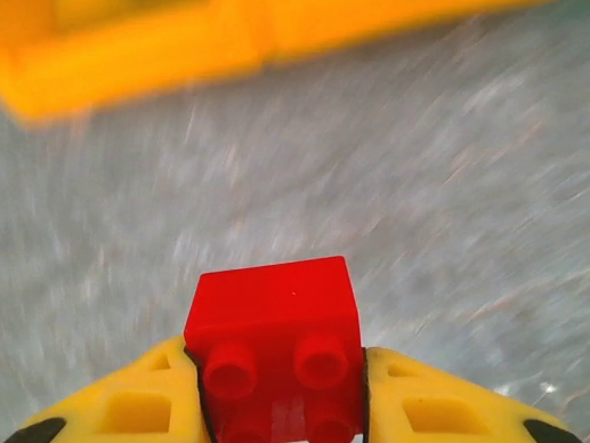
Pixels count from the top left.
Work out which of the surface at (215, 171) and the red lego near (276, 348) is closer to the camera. That would be the red lego near (276, 348).
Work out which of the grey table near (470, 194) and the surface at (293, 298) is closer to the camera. That would be the surface at (293, 298).
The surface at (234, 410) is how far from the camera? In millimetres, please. Roughly 85 millimetres.
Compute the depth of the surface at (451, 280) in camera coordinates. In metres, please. Its depth is about 0.210 metres.
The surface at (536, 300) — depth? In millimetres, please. I'd say 205 millimetres.
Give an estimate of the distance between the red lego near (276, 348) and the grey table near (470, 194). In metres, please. Around 0.152 metres.
